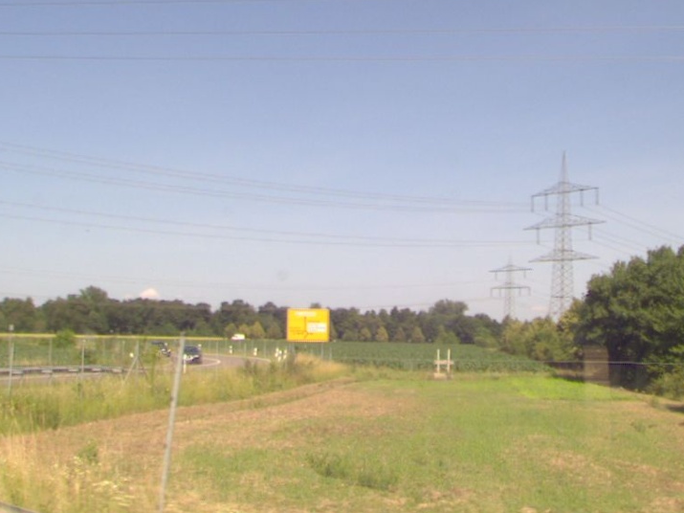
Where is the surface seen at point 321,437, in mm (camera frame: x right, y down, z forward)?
(-525, 4534, 24377)

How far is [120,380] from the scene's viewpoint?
3321cm

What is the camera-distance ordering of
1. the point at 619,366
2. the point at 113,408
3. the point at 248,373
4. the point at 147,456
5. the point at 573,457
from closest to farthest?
the point at 147,456, the point at 573,457, the point at 113,408, the point at 248,373, the point at 619,366

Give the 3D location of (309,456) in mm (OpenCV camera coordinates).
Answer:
(-636, 3774, 18452)

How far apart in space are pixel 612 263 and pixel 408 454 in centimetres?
5329

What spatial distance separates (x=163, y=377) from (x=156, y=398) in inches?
200

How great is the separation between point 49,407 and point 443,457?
1169 cm

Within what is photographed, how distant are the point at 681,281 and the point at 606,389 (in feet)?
25.0

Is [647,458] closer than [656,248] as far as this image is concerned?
Yes

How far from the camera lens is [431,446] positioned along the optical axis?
2282 cm

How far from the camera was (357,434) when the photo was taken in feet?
83.7

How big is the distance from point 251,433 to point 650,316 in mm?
39040

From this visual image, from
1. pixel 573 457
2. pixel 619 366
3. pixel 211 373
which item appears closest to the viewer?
pixel 573 457

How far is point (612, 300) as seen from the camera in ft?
201

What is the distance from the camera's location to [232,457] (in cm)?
1922

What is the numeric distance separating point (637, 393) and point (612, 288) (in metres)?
12.3

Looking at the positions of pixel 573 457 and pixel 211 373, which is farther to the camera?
pixel 211 373

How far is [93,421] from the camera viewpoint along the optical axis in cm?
2826

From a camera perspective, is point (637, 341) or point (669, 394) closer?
point (669, 394)

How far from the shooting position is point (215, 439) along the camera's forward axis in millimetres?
23238

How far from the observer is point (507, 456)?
2122 centimetres

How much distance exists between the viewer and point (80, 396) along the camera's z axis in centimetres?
2993

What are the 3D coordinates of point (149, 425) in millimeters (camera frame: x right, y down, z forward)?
(-5620, 4758, 27704)
